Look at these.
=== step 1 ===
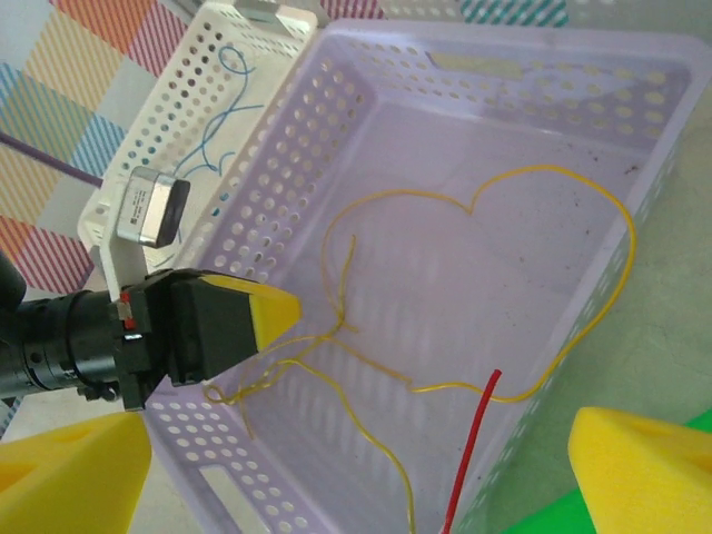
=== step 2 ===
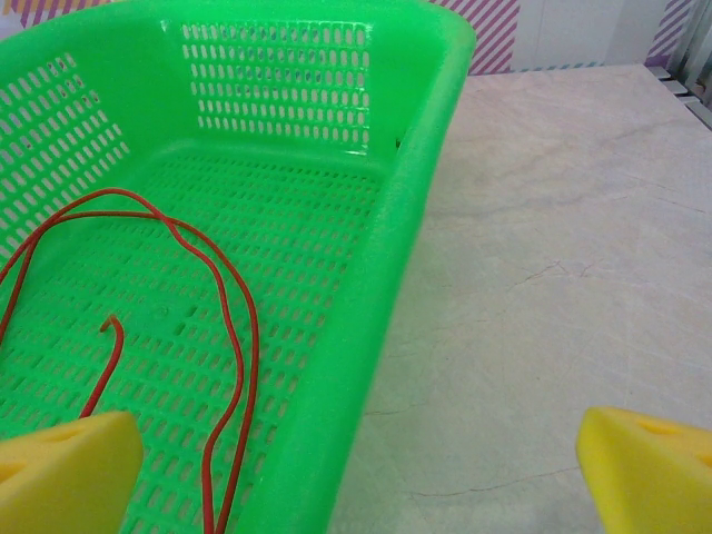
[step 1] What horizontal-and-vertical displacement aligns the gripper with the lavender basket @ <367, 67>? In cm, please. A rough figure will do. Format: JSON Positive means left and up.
{"left_cm": -1, "up_cm": 6}
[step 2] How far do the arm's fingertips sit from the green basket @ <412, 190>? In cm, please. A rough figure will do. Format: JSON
{"estimate_cm": 8}
